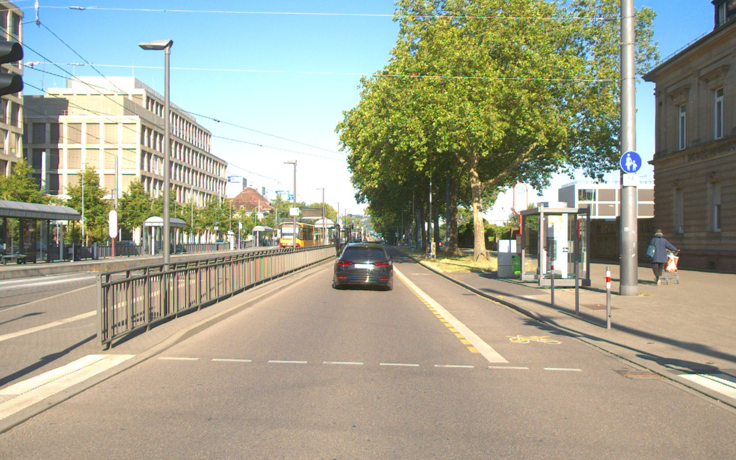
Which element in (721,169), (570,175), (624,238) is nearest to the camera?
(721,169)

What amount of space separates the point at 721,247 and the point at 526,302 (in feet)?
53.4

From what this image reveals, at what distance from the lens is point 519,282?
878 inches

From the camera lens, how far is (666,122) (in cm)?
3327

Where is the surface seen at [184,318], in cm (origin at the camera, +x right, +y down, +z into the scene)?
(-315, 145, 1131)

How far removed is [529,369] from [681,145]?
1120 inches

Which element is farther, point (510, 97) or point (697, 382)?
point (510, 97)

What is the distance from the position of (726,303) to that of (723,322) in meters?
3.03

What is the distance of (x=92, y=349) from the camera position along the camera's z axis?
8.65m

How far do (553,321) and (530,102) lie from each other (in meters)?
24.9

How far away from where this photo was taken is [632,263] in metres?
32.7

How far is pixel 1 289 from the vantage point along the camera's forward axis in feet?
69.2

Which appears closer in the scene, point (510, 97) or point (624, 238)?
point (510, 97)

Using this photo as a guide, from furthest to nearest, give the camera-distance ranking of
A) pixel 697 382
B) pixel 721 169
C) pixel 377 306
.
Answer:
pixel 721 169
pixel 377 306
pixel 697 382

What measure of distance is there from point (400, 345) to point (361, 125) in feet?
93.1

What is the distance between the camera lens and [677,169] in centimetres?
3179

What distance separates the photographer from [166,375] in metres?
7.18

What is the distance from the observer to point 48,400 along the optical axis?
5928 millimetres

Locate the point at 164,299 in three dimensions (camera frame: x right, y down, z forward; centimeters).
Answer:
(-331, 107, 1071)

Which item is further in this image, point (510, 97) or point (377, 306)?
point (510, 97)

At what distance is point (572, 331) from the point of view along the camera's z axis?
1159cm

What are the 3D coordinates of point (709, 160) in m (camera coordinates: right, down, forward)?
(15.07, -2.91, 28.51)

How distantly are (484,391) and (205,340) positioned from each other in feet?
15.4
